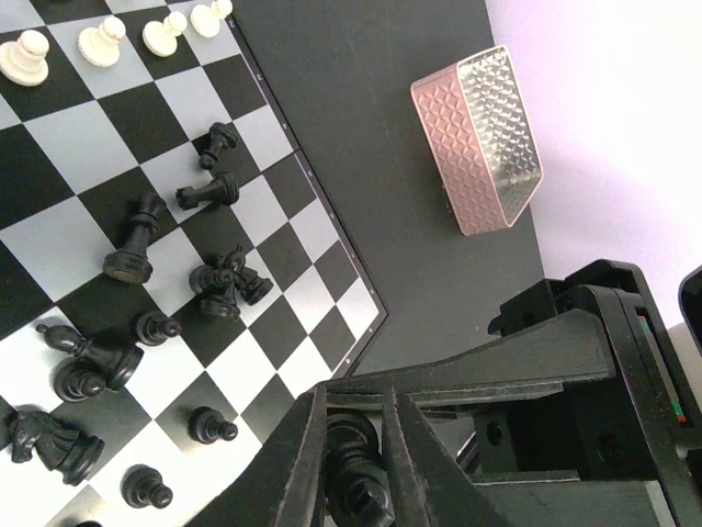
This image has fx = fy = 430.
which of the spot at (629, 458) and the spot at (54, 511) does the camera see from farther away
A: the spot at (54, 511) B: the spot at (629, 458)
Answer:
A
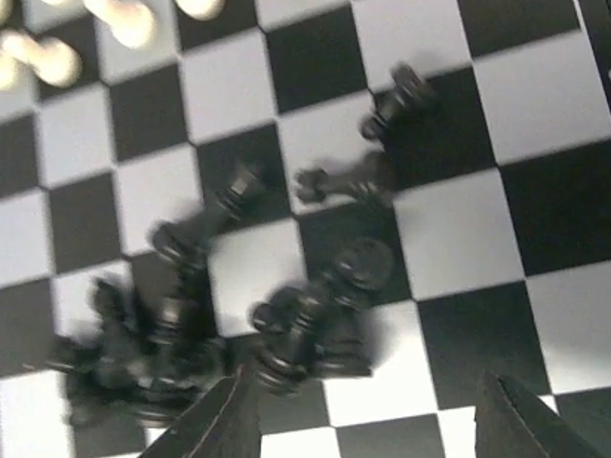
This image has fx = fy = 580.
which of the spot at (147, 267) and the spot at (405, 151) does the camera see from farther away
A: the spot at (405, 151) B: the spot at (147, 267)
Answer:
B
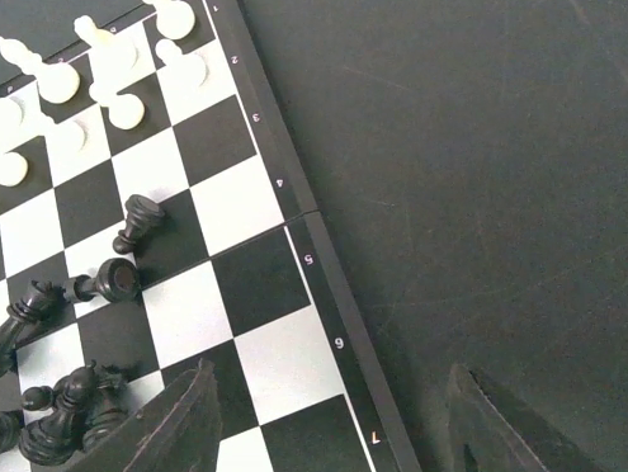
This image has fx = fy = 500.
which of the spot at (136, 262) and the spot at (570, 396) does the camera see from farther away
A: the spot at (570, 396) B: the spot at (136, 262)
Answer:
B
